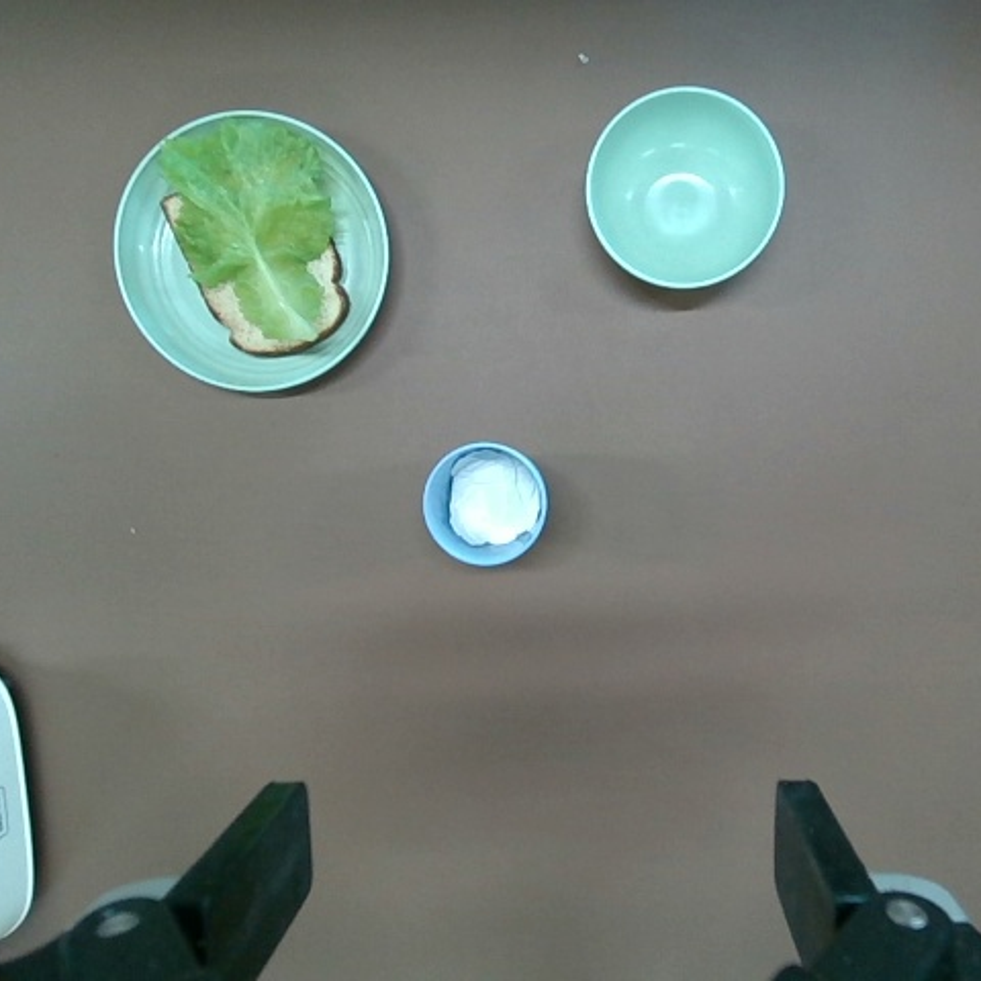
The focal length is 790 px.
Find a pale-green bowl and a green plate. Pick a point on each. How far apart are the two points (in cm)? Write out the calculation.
Pale-green bowl: pixel (685, 168), depth ≈ 57.1 cm
Green plate: pixel (164, 301), depth ≈ 58.1 cm
Offset in the image plane ≈ 39.5 cm
Depth offset = 58.1 - 57.1 = 1.0 cm
Straight-line distance = √(offset in the image plane² + depth offset²) = √(39.5² + 1.0²) = 39.5 cm
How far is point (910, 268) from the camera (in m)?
0.592
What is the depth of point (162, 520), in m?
0.611
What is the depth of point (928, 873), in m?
0.633
